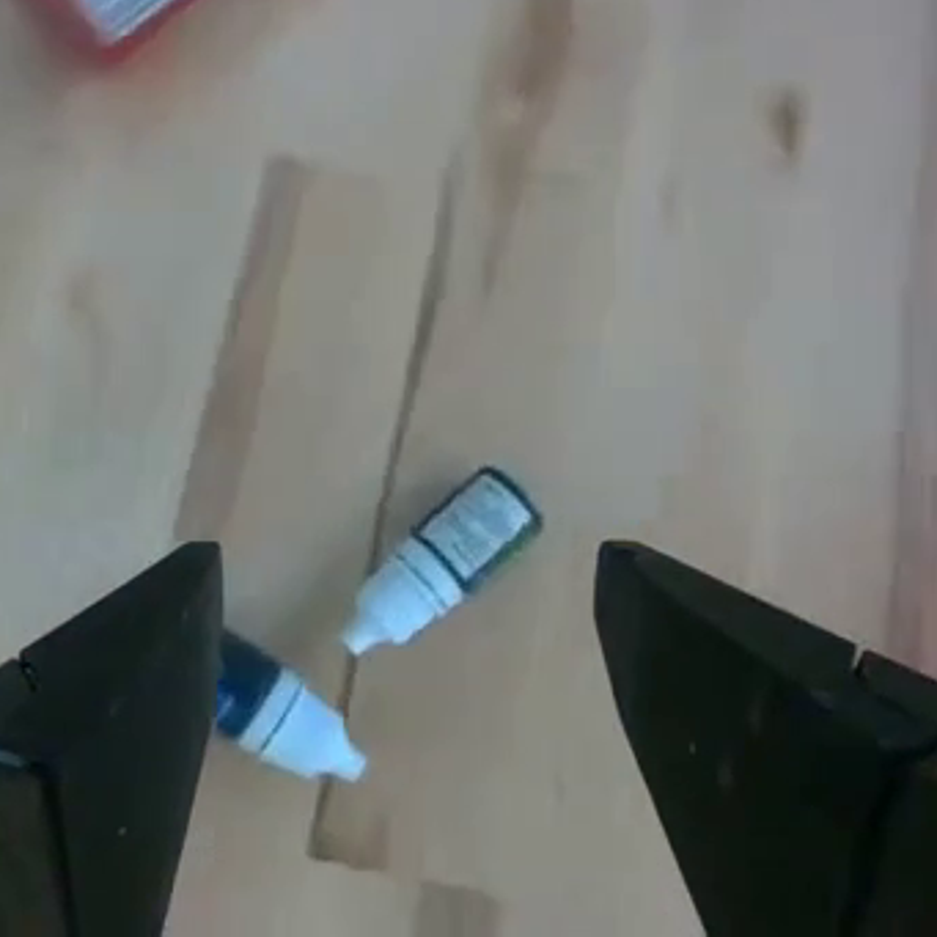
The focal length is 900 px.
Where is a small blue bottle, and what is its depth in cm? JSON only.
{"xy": [278, 721], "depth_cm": 17.9}
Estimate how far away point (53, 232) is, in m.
0.209
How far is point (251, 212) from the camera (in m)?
0.214
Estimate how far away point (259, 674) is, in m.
0.181
